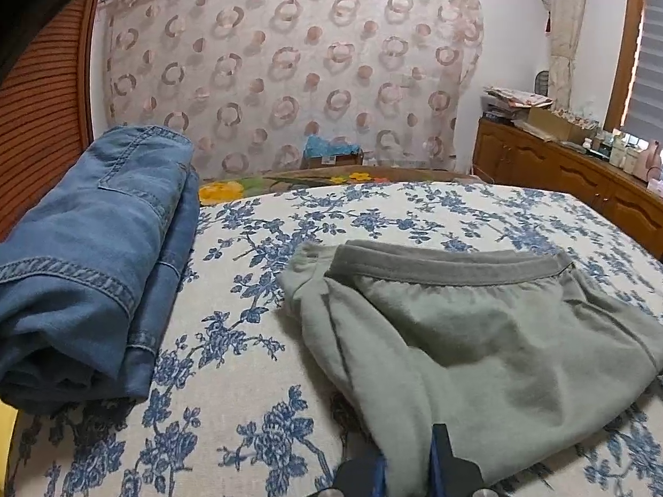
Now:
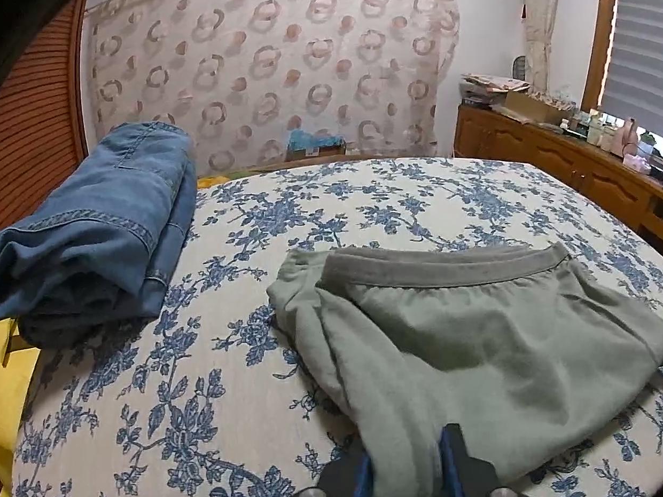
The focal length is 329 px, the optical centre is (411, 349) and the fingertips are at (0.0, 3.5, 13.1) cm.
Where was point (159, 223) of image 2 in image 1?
[143, 269]
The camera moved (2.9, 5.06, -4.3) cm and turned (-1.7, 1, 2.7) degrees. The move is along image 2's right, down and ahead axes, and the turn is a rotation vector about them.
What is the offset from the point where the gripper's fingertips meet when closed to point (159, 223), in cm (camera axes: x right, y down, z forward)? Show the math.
In image 1: (143, 269)
Lens distortion: too large to triangulate
Depth ~ 17.4 cm
Right of the camera ~ -18.4 cm
Down from the camera ~ -9.2 cm
Offset = (right, down, depth) - fingertips = (-18.4, -9.2, 17.4) - (0.0, 3.5, 13.1) = (-18.4, -12.7, 4.3) cm
Would the fingertips close on that exact spot? no
